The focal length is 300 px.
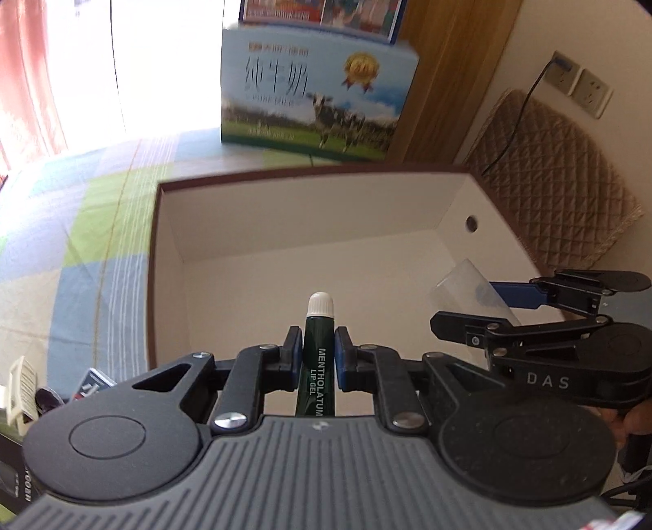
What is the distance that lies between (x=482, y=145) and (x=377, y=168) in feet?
1.723

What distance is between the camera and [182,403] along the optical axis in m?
0.064

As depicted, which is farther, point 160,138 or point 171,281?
point 160,138

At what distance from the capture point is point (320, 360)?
0.134m

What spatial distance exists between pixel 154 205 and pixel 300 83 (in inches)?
11.20

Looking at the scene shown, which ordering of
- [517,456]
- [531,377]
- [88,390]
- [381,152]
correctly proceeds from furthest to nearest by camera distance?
[381,152] > [88,390] > [531,377] > [517,456]

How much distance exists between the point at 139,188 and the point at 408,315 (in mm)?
405

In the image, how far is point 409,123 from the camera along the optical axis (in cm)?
66.5

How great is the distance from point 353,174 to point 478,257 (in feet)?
0.624

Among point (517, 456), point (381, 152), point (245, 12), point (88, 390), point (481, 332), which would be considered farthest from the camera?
point (381, 152)

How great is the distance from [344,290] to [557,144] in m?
0.569

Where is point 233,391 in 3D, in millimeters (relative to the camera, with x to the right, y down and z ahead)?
(-23, 34, 72)

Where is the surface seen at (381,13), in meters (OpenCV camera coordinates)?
(0.084, -0.337, 0.309)

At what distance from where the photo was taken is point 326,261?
35.1 cm

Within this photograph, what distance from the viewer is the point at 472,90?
62.5 cm

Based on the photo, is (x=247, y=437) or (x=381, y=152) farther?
(x=381, y=152)

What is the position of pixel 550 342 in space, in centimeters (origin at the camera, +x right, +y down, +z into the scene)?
(10.9, 3.9, 10.9)

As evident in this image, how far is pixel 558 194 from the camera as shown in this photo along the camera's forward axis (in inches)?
19.15

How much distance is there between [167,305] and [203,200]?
10.1 cm

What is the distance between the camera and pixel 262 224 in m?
0.305

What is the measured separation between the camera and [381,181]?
0.303 metres

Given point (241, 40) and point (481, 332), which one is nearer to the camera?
point (481, 332)

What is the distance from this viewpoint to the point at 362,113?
40.5cm
